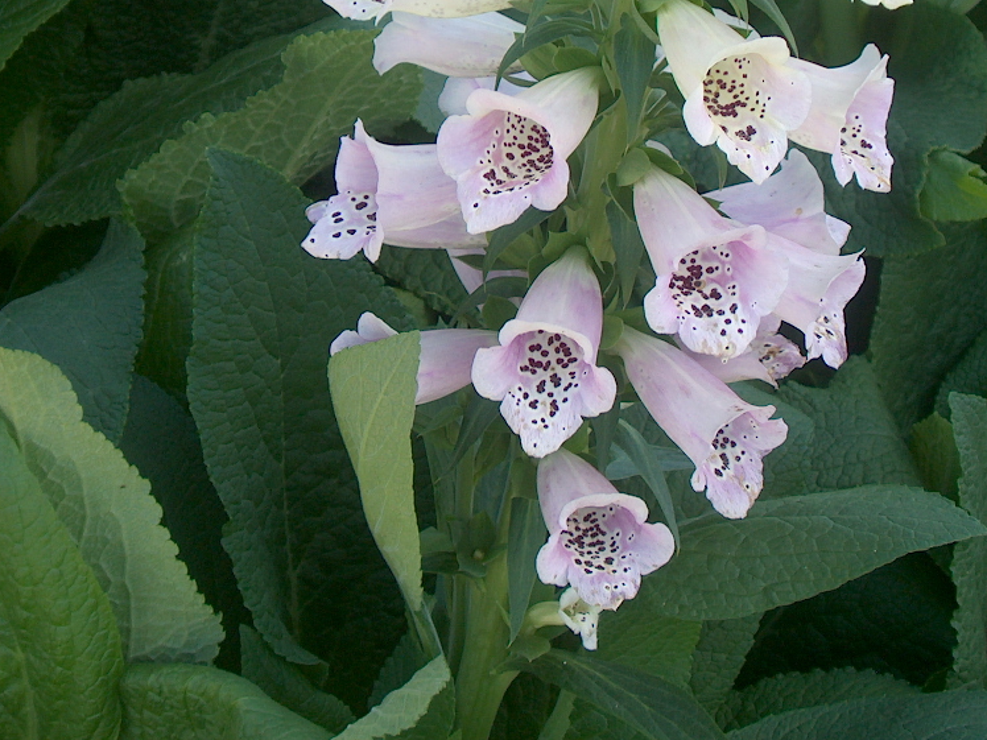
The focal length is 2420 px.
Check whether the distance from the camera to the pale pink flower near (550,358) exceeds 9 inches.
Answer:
yes
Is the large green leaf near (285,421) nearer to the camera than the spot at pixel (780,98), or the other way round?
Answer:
the spot at pixel (780,98)
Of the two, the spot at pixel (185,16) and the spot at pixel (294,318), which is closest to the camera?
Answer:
the spot at pixel (294,318)
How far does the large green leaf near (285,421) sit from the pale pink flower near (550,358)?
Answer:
5.5 inches
